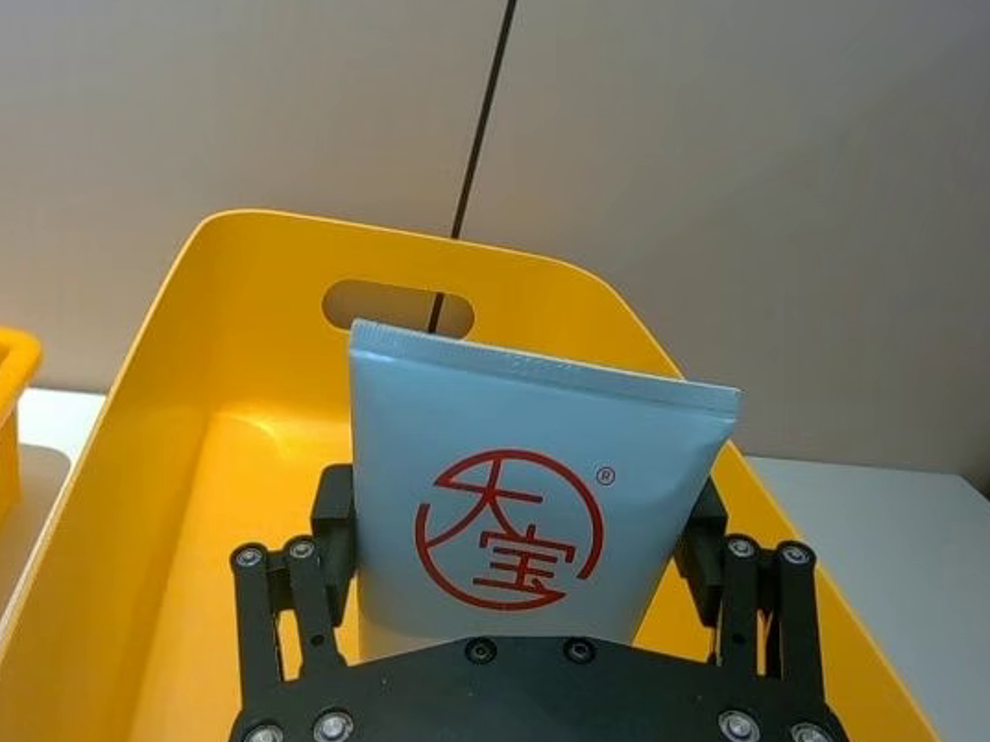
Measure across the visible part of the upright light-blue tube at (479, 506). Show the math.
Actual size: about 6.7 cm
Opposite edges: (355, 483), (674, 542)
Size in the image = sqrt((674 - 355)^2 + (542 - 483)^2) = 324 px
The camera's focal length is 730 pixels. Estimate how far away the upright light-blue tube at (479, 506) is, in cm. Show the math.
Distance from the camera = focal length * actual size / size in the image = 730 * 6.7 / 324 = 15.1 cm
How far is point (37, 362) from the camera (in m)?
0.283
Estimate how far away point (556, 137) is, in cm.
35.6
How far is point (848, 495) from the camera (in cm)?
47.4
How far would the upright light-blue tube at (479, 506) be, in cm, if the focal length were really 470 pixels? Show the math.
Distance from the camera = focal length * actual size / size in the image = 470 * 6.7 / 324 = 9.7 cm
